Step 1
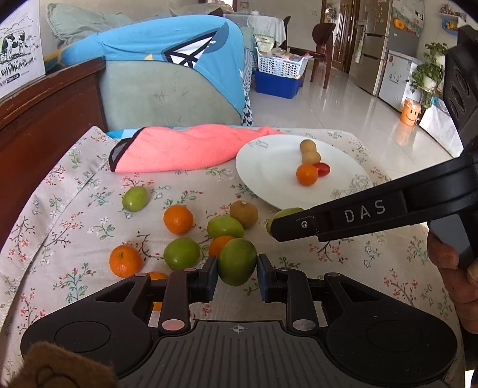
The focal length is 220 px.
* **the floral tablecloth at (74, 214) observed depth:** 24.4 cm
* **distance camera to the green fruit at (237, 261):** 13.7 cm
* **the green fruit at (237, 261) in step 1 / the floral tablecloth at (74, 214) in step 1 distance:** 24.9 cm
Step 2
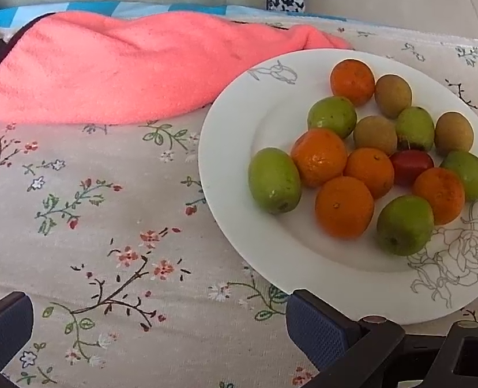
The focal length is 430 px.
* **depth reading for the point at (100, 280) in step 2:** 22.0 cm
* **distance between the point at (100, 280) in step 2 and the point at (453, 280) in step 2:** 19.2 cm
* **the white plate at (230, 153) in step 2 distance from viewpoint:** 25.7 cm
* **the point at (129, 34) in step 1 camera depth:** 31.2 cm
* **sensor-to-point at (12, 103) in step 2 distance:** 27.5 cm
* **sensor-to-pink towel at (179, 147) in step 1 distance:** 32.3 cm
